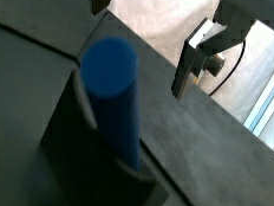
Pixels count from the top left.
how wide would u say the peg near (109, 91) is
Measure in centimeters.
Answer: 3.3cm
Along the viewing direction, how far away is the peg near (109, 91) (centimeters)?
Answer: About 11.8cm.
